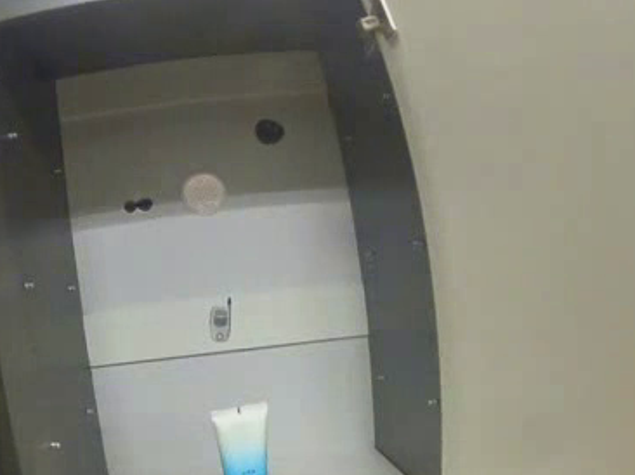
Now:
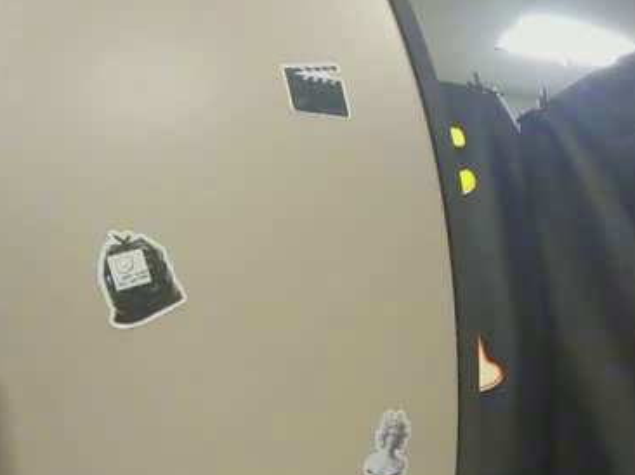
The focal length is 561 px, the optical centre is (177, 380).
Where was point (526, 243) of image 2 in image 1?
hidden
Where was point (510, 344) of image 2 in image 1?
hidden
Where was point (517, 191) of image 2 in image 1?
hidden
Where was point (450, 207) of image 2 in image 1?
moved
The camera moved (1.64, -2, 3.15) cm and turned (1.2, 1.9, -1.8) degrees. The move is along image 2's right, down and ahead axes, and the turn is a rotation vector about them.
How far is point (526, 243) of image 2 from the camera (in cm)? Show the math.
In image 1: hidden, so can't triangulate
Depth by eye ≈ 109.9 cm
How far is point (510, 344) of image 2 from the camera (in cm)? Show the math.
In image 1: hidden, so can't triangulate
Depth by eye ≈ 110.7 cm
